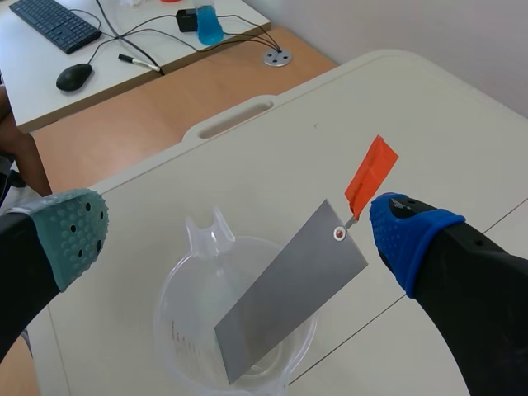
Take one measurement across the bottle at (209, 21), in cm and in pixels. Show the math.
Physical size ~ 5.6 cm
Endpoints: (197, 23), (218, 20)
Apparent size = sqrt((218 - 197)**2 + (23 - 20)**2) = 21 px
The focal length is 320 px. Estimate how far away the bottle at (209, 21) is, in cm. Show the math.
Depth = focal length * physical size / apparent size = 320 * 5.6 / 21 = 85.3 cm
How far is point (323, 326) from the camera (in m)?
0.258
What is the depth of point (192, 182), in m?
0.343
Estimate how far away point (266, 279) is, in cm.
20.6
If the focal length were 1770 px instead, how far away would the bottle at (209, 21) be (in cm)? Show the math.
Depth = focal length * physical size / apparent size = 1770 * 5.6 / 21 = 472.0 cm
